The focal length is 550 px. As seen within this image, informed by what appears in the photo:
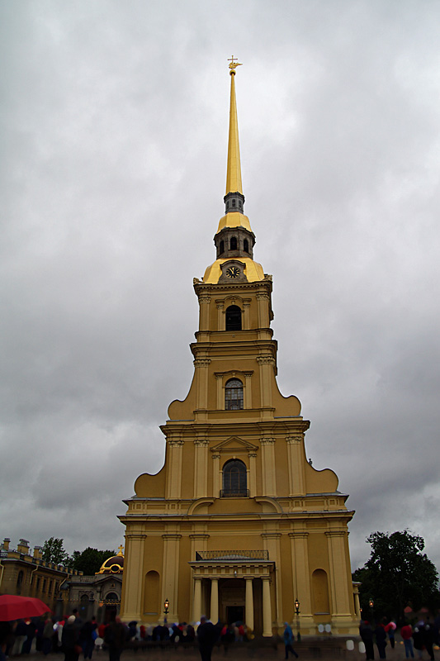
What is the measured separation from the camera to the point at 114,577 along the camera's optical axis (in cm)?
6288

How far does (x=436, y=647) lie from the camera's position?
1772cm

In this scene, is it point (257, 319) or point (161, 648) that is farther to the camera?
point (257, 319)

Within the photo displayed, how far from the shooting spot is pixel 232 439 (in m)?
33.5

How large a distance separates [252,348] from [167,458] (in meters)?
9.05

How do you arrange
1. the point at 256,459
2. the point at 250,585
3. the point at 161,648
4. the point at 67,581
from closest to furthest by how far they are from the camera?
the point at 161,648, the point at 250,585, the point at 256,459, the point at 67,581

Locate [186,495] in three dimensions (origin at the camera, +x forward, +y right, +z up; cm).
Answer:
(3244, -201, -977)

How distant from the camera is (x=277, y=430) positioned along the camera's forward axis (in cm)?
3356

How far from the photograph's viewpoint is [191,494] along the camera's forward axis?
32.4 m

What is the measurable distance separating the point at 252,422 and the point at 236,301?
9.29 meters

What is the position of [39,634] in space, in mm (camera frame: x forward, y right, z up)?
(16094, -5323, -8956)

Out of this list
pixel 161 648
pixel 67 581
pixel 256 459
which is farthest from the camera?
pixel 67 581

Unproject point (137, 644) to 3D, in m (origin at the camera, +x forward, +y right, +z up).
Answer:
(19.75, -2.98, -11.35)

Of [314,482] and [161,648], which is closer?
[161,648]

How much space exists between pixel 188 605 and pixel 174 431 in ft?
31.9

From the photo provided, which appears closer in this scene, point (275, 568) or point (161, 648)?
point (161, 648)

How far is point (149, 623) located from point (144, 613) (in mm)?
612

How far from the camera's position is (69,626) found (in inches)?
513

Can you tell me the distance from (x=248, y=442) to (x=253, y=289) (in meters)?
11.2

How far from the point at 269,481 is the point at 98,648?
15.1 meters

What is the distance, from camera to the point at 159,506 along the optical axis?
32.2m

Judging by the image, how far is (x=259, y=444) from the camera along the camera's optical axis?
33.4 metres

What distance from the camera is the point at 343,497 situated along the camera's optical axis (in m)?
31.3
